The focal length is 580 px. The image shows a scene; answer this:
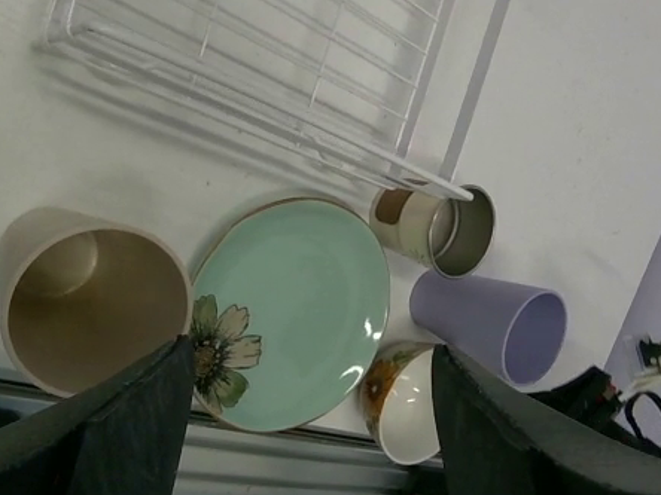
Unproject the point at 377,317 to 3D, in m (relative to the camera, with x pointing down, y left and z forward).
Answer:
(0.063, -0.042, 0.524)

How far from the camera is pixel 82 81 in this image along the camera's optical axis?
1.192 feet

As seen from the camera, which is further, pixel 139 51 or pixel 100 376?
pixel 139 51

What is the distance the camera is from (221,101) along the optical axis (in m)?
0.415

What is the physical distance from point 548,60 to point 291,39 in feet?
1.025

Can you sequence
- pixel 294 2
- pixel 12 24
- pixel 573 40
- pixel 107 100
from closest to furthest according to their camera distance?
pixel 12 24
pixel 107 100
pixel 294 2
pixel 573 40

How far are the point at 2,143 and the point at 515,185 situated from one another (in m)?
0.484

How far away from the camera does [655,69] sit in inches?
29.08

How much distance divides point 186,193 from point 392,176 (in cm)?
18.6

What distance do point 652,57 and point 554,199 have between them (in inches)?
9.31

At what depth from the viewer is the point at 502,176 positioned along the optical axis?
2.009 ft

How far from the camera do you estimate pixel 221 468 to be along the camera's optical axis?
0.485 m

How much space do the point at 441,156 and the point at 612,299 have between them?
0.420 metres

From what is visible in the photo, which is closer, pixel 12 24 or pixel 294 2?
pixel 12 24

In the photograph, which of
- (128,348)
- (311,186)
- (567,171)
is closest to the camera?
(128,348)

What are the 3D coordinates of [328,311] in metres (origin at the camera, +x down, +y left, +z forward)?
(0.056, 0.002, 0.503)

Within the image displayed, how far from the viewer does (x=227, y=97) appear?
41.9 cm

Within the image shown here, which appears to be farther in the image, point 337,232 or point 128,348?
point 337,232

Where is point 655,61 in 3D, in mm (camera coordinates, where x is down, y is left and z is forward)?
(-233, -408, 737)

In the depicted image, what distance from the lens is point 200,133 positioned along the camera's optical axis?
1.359ft

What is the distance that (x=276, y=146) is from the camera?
1.480 feet

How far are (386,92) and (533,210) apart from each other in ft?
0.836

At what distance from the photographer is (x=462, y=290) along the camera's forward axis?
510 millimetres
